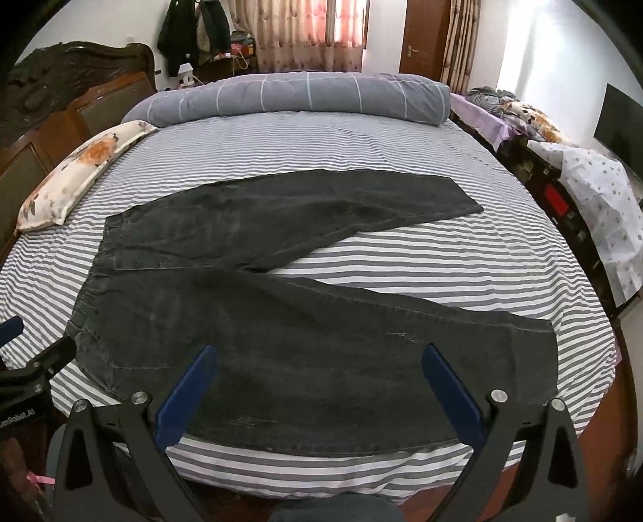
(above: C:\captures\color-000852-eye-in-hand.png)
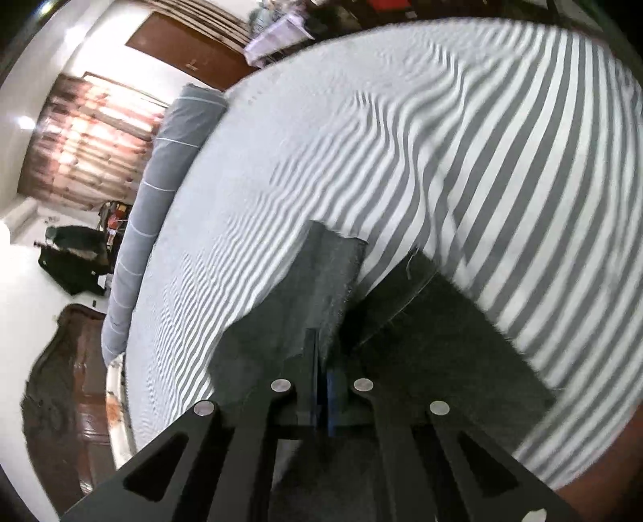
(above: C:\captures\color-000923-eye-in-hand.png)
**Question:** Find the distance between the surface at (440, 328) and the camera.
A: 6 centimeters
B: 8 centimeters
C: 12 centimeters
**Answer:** C

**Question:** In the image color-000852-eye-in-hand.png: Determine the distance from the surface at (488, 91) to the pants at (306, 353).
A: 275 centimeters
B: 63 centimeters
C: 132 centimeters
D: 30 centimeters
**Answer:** A

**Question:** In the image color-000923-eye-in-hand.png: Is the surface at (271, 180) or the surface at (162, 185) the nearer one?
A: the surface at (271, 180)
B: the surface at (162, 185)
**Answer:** A

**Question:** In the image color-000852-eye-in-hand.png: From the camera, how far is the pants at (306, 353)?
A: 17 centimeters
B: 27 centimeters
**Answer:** B

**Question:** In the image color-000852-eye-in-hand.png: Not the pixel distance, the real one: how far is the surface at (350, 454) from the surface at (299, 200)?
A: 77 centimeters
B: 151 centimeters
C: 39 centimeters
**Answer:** C

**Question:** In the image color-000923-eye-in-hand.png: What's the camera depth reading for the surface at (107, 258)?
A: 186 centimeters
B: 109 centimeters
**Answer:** A

